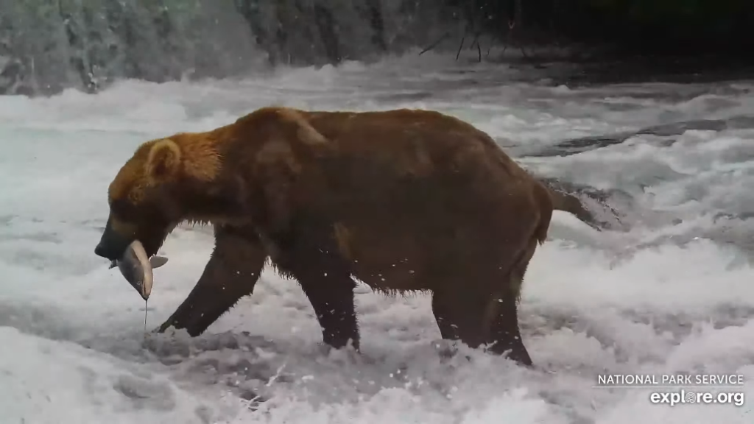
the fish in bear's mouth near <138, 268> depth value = 14.2 feet
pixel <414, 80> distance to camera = 14.8 feet
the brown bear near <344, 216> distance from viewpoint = 14.0 feet
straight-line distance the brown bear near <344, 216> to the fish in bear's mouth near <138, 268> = 3.2 feet
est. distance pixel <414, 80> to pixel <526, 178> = 2.3 feet
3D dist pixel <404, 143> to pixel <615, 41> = 3.9 feet
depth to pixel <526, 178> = 14.2 feet
